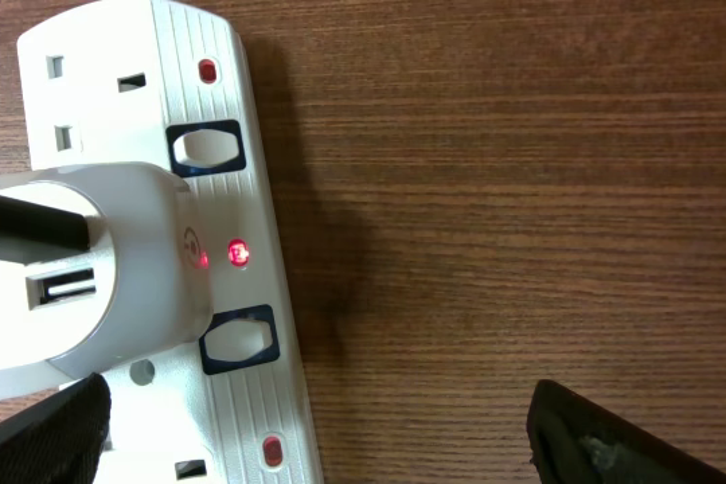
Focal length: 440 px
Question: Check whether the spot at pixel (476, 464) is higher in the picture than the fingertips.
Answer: No.

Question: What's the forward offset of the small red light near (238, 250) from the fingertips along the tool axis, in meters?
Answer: 0.037 m.

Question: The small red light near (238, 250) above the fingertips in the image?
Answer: Yes.

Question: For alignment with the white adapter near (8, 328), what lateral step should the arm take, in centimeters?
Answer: 6.2 cm to the left.

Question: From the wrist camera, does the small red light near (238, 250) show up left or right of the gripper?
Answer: Left.

